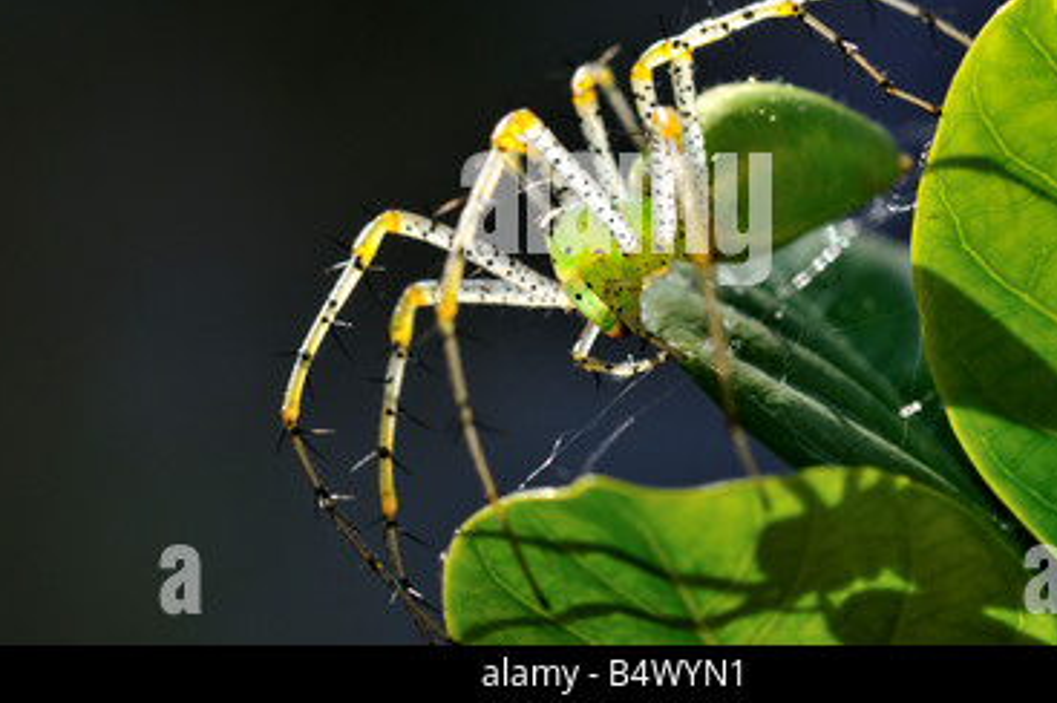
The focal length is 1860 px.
(1) Checking: how far is the green leaf at (741,569) from my camera right now (inches)?
Solution: 3.1 inches
(2) What's the depth to the point at (735,499) (inches)?
Solution: 3.1 inches
(3) From the camera, how far is the point at (1020,180) (inches)?
Solution: 3.3 inches
(4) Say how far the point at (1020,180) is from the green leaf at (741,569). Use inches.
Solution: 0.9 inches
(5) Could you work out the distance between the point at (856,280) and the point at (735,499) (inches)?
Solution: 1.5 inches
(6) What's the camera depth reading for the point at (767,517) (inches)?
Solution: 3.1 inches
